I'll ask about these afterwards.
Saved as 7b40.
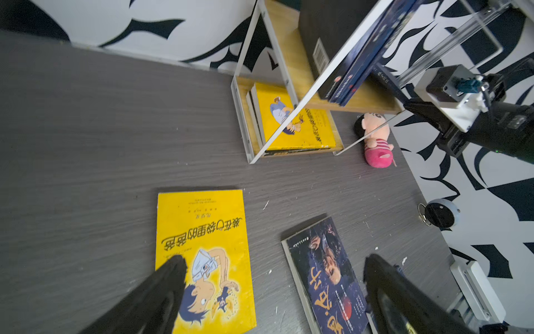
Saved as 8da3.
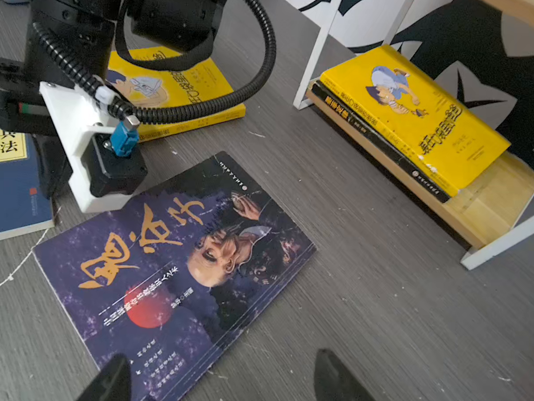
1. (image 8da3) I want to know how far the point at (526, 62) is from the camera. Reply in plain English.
Depth: 49.5 centimeters.
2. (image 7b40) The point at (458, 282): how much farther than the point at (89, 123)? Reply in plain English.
By about 30.0 centimeters.
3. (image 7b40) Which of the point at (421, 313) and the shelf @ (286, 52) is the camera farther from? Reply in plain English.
The shelf @ (286, 52) is farther.
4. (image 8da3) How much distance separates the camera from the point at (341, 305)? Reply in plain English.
Its depth is about 30.2 centimeters.
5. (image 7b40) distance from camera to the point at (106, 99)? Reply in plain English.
About 33.3 centimeters.
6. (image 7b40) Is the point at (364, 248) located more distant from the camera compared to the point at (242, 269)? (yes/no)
yes
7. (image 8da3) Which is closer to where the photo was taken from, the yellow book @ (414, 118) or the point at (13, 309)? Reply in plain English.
The point at (13, 309) is the nearer one.
